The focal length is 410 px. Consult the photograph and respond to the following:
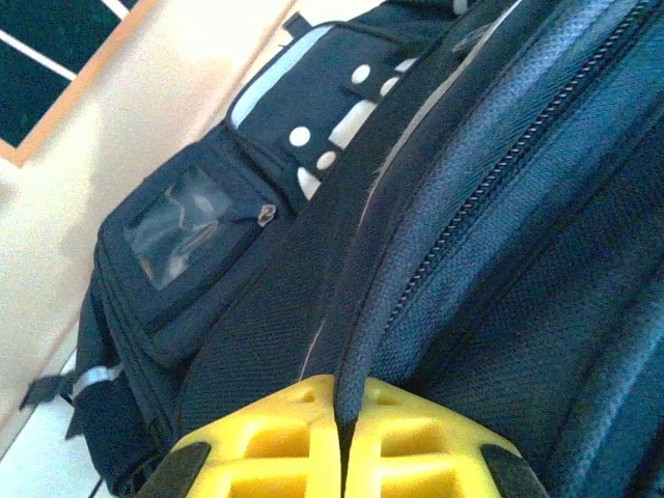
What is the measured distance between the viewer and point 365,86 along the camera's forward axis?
0.898ft

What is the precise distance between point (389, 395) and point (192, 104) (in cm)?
42.2

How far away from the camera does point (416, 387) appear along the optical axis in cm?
9.2

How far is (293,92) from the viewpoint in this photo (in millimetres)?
300

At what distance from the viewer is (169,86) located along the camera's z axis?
0.401 meters

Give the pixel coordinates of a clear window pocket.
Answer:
(181, 233)

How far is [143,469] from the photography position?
238 millimetres

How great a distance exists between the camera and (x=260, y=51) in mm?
457

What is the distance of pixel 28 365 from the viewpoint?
14.37 inches

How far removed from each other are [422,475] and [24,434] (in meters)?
0.402

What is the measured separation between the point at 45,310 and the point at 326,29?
0.343 meters

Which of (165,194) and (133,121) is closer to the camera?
(165,194)

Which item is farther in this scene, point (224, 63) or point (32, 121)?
point (224, 63)

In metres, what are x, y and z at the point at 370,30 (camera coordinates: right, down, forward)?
(0.030, -0.160, 0.296)

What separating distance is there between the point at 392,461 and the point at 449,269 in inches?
1.65

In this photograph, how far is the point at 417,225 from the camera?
7.0cm

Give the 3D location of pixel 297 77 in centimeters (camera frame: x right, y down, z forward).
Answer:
(-2.5, -13.0, 30.6)

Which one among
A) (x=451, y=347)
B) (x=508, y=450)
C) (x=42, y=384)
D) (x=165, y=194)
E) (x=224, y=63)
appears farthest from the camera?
(x=224, y=63)
